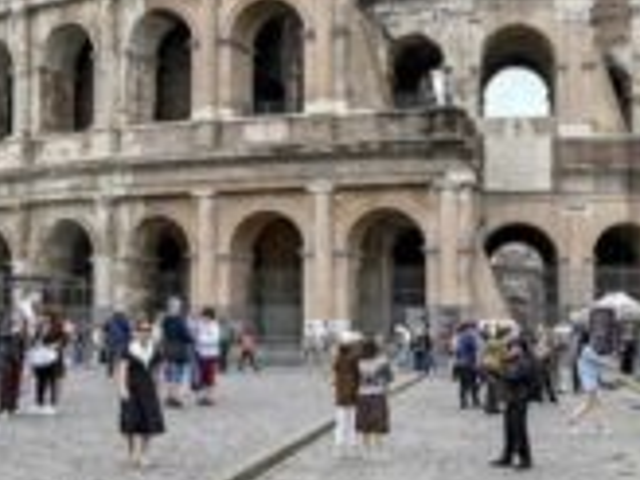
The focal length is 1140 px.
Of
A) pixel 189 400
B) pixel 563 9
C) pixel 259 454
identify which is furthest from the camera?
pixel 563 9

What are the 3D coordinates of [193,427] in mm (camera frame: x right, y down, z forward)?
(-1387, 2151, 13575)

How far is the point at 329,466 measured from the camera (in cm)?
1094

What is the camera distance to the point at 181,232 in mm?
29626

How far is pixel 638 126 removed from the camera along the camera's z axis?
32.3m

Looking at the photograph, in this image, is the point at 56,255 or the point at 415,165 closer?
the point at 415,165

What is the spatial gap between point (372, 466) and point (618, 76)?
975 inches

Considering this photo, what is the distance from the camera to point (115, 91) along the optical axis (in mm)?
29116

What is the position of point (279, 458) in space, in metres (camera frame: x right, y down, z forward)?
(-0.34, 2.09, 11.18)

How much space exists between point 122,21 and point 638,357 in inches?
591

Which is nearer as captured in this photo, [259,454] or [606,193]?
[259,454]

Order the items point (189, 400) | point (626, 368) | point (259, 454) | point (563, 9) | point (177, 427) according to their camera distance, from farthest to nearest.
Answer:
point (563, 9) > point (626, 368) > point (189, 400) > point (177, 427) > point (259, 454)

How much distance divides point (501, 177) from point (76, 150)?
35.2 ft

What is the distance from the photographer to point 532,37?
31398mm

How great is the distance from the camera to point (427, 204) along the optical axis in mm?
25925

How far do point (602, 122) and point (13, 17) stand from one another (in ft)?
51.1

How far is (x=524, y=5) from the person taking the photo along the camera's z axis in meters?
30.5

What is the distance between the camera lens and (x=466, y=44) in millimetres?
31073

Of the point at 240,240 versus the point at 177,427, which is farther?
the point at 240,240

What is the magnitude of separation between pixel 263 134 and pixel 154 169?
2862 millimetres

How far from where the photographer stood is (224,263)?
90.7ft

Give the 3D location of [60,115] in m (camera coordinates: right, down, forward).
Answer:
(-6.57, -3.28, 31.15)

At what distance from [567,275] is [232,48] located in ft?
33.2
